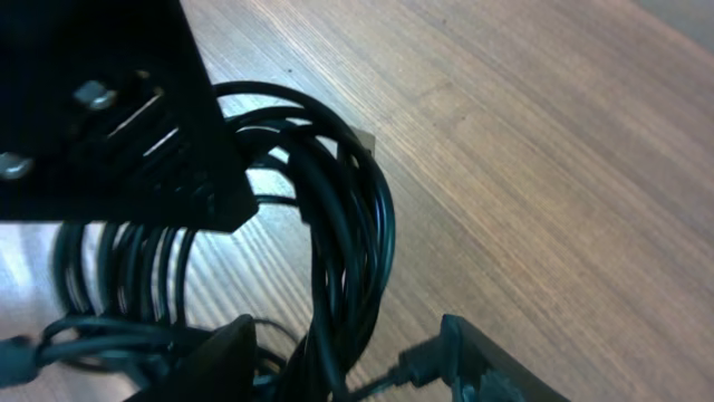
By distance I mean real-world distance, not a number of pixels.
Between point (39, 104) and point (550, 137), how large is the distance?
35.7 cm

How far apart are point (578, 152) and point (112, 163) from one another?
356 millimetres

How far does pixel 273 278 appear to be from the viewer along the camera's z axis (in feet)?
0.82

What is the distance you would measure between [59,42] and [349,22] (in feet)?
1.16

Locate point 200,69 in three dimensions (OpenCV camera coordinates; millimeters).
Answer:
(-31, -27, 74)

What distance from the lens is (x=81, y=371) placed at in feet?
0.70

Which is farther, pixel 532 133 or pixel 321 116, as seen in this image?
pixel 532 133

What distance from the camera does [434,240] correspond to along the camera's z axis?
273 mm

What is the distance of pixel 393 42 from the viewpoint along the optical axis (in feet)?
1.19

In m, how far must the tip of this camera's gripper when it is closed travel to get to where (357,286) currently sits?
0.02

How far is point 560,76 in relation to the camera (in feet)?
1.20

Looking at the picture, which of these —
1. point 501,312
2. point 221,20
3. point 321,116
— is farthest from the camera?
point 221,20

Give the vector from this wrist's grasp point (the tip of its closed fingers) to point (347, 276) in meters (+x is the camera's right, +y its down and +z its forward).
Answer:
(-0.002, -0.012, 0.014)

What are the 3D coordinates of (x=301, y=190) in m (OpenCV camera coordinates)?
(-0.016, -0.003, 0.113)

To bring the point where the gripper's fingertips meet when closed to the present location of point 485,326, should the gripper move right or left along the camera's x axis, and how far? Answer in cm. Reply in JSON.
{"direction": "right", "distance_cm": 9.2}

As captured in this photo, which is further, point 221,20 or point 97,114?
point 221,20

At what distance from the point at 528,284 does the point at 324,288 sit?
21.0cm

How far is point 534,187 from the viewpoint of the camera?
0.994 feet

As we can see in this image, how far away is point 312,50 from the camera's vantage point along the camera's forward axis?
347 millimetres

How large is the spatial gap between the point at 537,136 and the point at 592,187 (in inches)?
2.49

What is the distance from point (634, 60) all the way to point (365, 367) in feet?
1.38

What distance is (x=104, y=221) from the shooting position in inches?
3.47

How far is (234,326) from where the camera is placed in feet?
0.27

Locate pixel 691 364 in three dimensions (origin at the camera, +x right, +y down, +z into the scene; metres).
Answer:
(0.235, 0.114, 0.250)

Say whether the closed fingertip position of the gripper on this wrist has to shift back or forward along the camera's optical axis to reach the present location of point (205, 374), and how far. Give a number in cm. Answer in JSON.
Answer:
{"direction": "back", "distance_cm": 3.1}

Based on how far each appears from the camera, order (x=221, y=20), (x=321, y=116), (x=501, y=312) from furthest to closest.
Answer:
(x=221, y=20)
(x=501, y=312)
(x=321, y=116)
